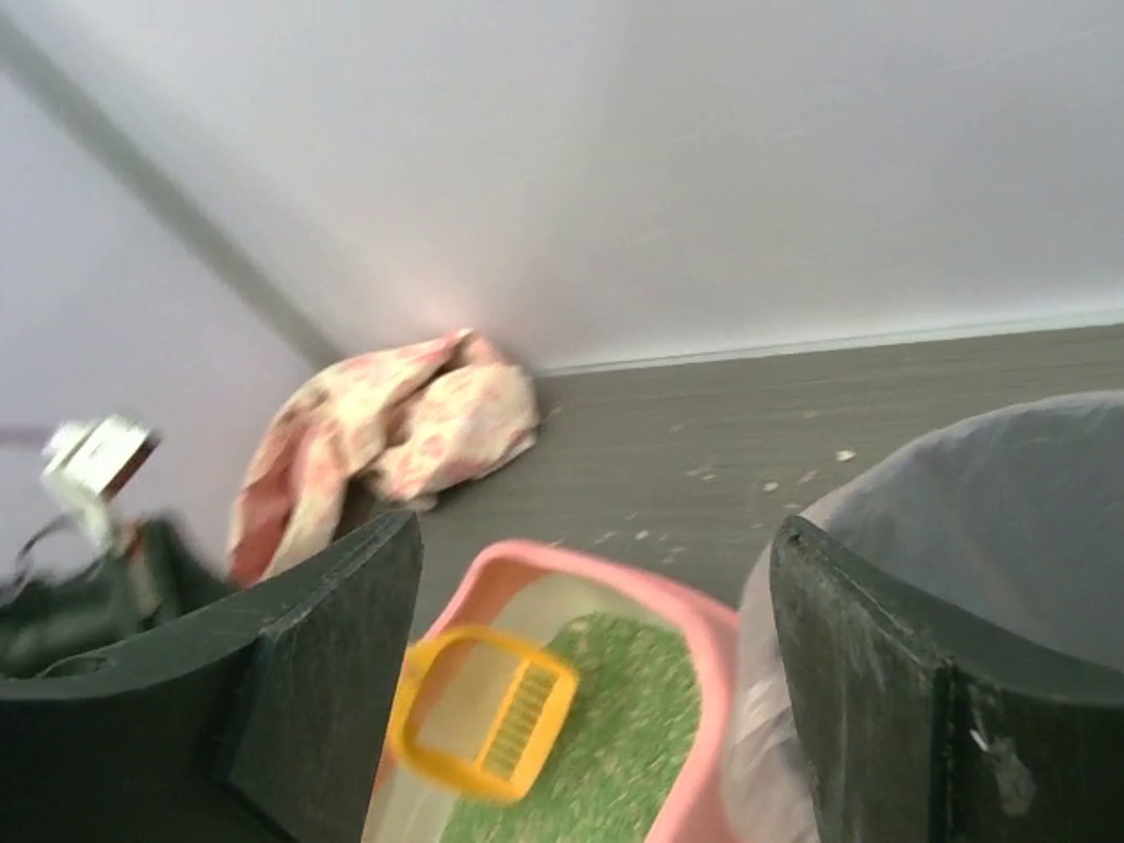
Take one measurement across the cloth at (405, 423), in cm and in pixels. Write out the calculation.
Real size: about 35.8 cm
Edges: (237, 498), (524, 372)
Apparent size = sqrt((524 - 237)^2 + (498 - 372)^2) = 313 px
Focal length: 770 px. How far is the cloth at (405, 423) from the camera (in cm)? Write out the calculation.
Distance = focal length * real size / apparent size = 770 * 35.8 / 313 = 88.1 cm
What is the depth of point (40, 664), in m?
0.378
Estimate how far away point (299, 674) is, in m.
0.092
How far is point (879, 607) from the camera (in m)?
0.096
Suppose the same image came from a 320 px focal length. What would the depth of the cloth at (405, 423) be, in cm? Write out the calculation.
Distance = focal length * real size / apparent size = 320 * 35.8 / 313 = 36.6 cm
